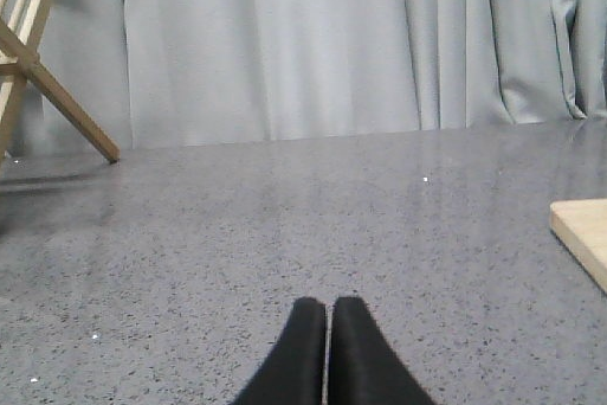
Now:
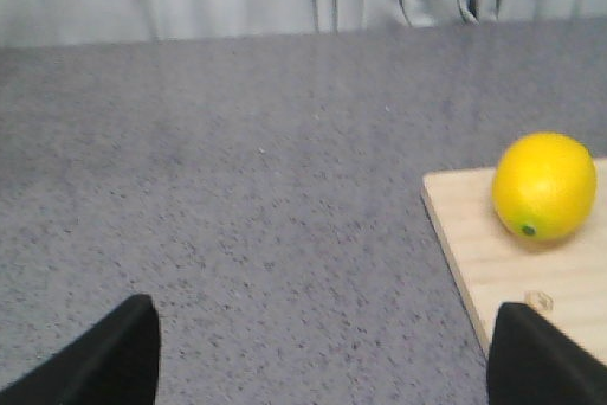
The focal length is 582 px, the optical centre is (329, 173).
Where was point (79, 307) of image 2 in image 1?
[181, 305]
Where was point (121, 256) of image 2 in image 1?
[226, 270]
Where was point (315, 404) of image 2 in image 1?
[441, 389]
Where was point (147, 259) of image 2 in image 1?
[252, 272]
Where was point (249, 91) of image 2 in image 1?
[356, 165]
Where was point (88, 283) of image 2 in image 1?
[191, 288]
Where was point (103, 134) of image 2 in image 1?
[216, 193]
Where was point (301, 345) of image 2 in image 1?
[420, 339]
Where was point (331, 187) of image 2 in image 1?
[446, 224]
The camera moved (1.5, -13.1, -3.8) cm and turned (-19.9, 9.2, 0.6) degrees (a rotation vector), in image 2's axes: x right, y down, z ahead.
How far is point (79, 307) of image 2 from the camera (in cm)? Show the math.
In image 1: (181, 305)
Lens distortion: small
With the camera's turn undone = (181, 305) rotated by (19.9, -9.2, -0.6) degrees = (80, 104)
Shift in y = 104 - 307 = -203 px
Pixels from centre = 104 - 173 = -69 px
Depth = (focal length · move down - pixels from centre · move ahead) / shift = (582 · (-13.1) - (-69) · (-3.8)) / (-203) = (-7624.2 - 262.2) / (-203) = -7886.4 / (-203) = 38.8 cm
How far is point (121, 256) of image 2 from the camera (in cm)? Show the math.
In image 1: (226, 270)
Lens distortion: small
With the camera's turn undone = (226, 270) rotated by (19.9, -9.2, -0.6) degrees = (125, 67)
Shift in y = 67 - 256 = -189 px
Pixels from centre = 67 - 173 = -106 px
Depth = (focal length · move down - pixels from centre · move ahead) / shift = (582 · (-13.1) - (-106) · (-3.8)) / (-189) = (-7624.2 - 402.8) / (-189) = -8027 / (-189) = 42.5 cm
